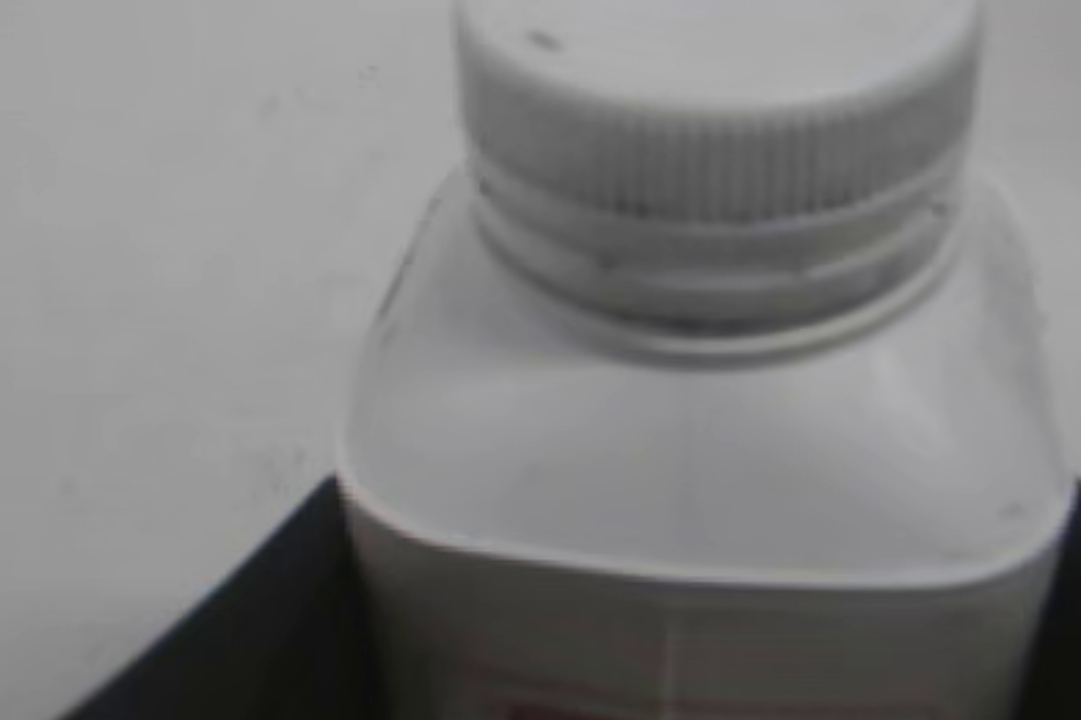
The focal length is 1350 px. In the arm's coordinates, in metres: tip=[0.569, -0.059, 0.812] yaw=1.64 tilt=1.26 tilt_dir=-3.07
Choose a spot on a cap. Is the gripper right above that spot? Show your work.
Cap: pixel (721, 67)
Going straight down, the gripper lands at: (698, 576)
Error right in the picture ≈ 0.002 m
Error up in the picture ≈ 0.007 m
Picture right, in the arm's axes = (cos(yaw), sin(yaw)) = (cos(1.64), sin(1.64)) = (-0.069, 0.998)
Picture up, in the arm's axes = (-sin(yaw), cos(yaw)) = (-0.998, -0.069)
Move = error right × picture right + error up × picture up = 0.002 × (-0.069, 0.998) + 0.007 × (-0.998, -0.069) = (-0.007, 0.002) m
New position = tip + move = (0.569, -0.059) + (-0.007, 0.002) = (0.562, -0.057) m
Distance to move = √((-0.007)² + 0.002²) = 0.007 m
Lined up (within 0.02 m)? 0.007 < 0.02, so yes
